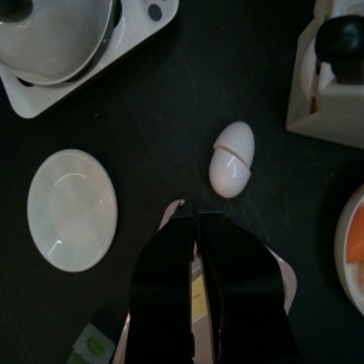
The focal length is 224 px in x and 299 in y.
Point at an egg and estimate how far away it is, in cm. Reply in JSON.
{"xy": [232, 157], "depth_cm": 21.5}
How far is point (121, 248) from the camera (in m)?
0.254
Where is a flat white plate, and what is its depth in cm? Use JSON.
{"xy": [71, 211], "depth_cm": 25.1}
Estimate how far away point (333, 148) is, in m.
0.241
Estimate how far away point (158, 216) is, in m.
0.252
